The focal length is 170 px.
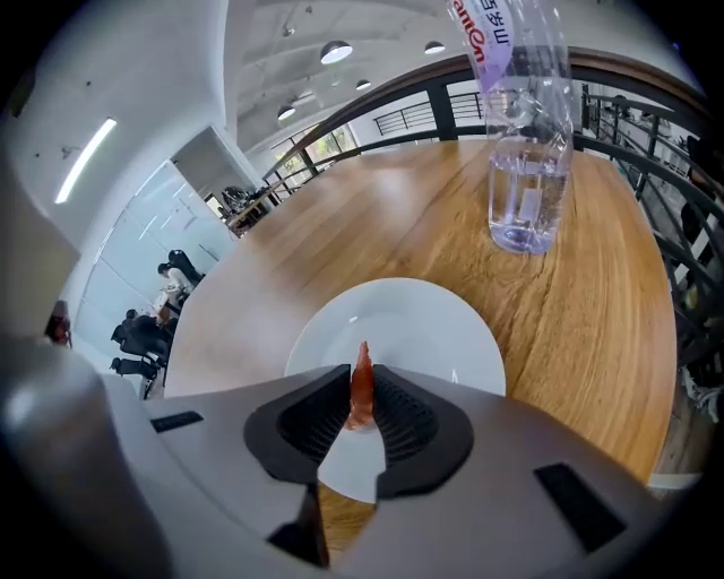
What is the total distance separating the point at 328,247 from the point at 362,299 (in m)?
0.115

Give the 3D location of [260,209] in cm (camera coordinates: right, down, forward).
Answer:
(-124.9, -92.2, 182.3)

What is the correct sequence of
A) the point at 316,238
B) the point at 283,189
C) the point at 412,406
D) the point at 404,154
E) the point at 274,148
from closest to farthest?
the point at 412,406, the point at 316,238, the point at 404,154, the point at 283,189, the point at 274,148

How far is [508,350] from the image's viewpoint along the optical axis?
80mm

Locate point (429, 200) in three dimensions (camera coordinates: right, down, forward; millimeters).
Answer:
(82, -104, 191)

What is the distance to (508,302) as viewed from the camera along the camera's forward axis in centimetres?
9.4

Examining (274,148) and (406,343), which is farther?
(274,148)

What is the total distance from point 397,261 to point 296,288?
0.402 feet

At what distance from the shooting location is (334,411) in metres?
0.084

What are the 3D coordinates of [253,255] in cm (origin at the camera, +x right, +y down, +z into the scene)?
(-25.7, -7.1, 36.2)

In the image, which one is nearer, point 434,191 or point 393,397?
point 393,397

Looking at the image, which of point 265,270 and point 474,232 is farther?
point 265,270

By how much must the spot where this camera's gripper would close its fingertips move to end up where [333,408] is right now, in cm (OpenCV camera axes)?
(-1.0, 1.7, -2.3)

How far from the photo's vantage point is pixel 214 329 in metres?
0.240

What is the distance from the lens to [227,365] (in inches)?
6.79

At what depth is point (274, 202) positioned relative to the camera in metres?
2.087

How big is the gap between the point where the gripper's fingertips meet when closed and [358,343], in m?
0.026

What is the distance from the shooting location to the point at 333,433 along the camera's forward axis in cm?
8.2

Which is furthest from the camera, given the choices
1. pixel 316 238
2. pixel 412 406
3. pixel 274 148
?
pixel 274 148

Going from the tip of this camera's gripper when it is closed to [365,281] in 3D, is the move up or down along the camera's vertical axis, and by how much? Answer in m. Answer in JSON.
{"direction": "up", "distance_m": 0.057}

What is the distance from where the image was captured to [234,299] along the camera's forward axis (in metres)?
0.268

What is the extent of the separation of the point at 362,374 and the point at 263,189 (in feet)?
8.433

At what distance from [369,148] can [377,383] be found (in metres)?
0.984

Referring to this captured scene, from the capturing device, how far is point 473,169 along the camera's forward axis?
198 millimetres

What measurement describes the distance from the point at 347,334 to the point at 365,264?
0.236 ft

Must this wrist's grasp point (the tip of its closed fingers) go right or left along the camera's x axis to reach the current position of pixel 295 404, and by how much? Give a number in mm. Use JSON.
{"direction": "left", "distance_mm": 20}
